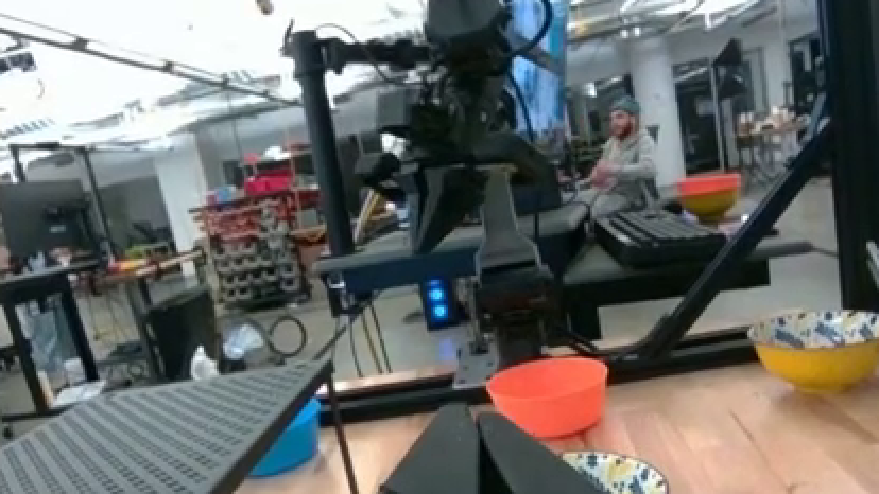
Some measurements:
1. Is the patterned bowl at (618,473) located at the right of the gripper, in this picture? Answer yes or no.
yes
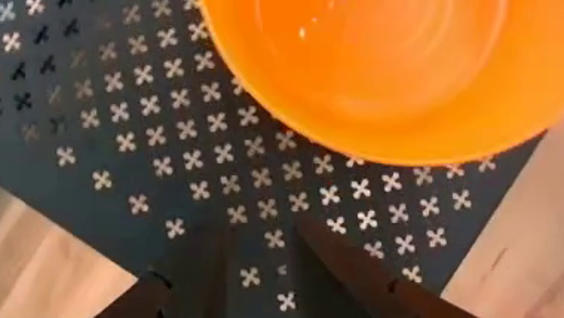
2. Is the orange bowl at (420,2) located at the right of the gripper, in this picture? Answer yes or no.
yes
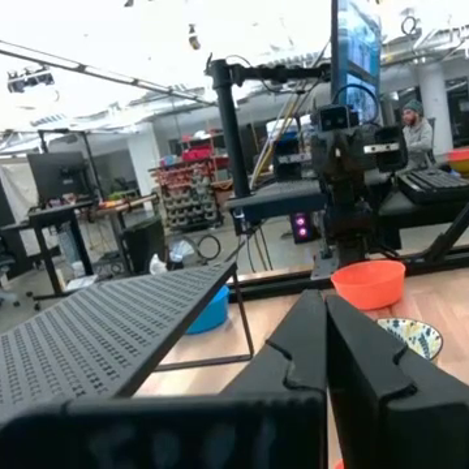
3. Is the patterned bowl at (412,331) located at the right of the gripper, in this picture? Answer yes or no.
yes
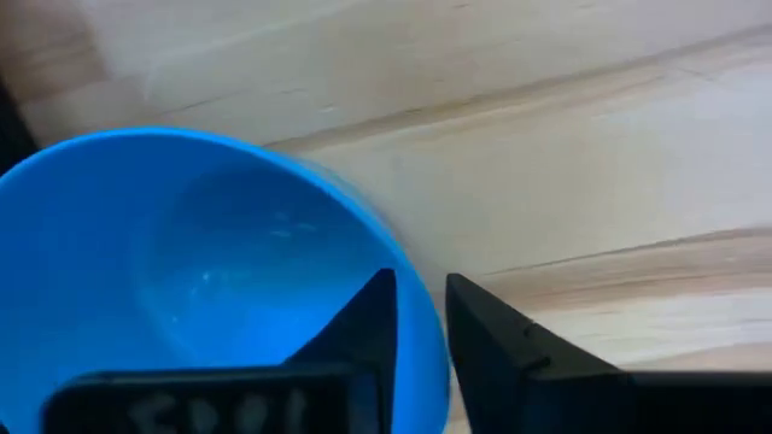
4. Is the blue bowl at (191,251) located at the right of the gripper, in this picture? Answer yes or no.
no
